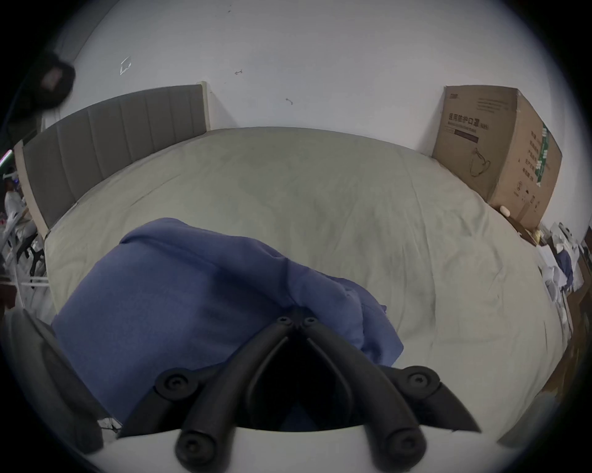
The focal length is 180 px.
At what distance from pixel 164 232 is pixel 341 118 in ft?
3.469

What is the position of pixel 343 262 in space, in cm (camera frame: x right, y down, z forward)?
(4.5, 2.4, 16.2)

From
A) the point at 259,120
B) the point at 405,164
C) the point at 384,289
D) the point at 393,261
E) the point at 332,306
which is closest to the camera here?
the point at 332,306

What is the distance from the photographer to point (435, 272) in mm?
152

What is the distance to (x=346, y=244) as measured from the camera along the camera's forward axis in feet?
0.588

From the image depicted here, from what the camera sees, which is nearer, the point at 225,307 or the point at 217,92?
the point at 225,307

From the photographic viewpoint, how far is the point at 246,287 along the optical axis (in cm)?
12.3

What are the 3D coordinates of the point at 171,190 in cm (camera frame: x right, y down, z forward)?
(-22.8, -8.5, 26.2)

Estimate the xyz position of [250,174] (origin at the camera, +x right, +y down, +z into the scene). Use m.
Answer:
(-0.084, -0.117, 0.307)

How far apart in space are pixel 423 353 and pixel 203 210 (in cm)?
28.7

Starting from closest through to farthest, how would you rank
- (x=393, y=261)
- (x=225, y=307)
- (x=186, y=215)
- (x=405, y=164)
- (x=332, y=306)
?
(x=332, y=306) → (x=225, y=307) → (x=393, y=261) → (x=186, y=215) → (x=405, y=164)

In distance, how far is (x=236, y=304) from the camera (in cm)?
11.6

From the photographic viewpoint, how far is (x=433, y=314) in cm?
11.6

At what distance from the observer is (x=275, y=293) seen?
111 mm

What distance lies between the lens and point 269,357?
2.48 inches

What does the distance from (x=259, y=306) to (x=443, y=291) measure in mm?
180

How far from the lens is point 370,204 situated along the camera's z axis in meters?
0.246

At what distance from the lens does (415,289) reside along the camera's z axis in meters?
0.137

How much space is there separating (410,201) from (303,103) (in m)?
0.916

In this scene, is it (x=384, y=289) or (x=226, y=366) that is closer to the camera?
(x=226, y=366)

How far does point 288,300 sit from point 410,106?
3.844 ft

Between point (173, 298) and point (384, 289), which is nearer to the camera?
point (173, 298)

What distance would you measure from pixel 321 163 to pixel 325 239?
24.9 centimetres
